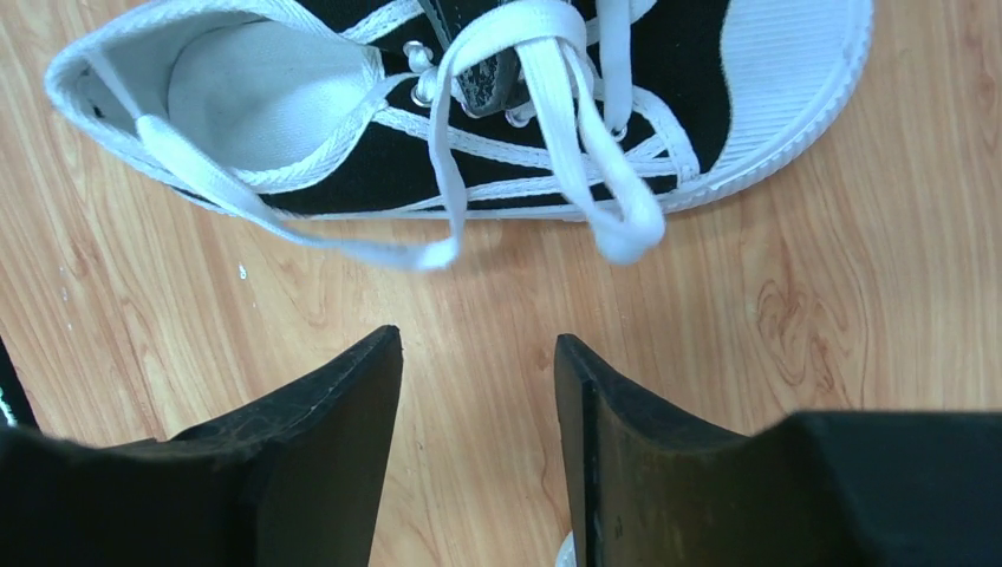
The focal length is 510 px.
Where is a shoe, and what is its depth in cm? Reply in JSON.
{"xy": [273, 103], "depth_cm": 18.1}
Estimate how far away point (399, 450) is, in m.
0.239
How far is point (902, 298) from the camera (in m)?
0.200
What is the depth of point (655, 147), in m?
0.160
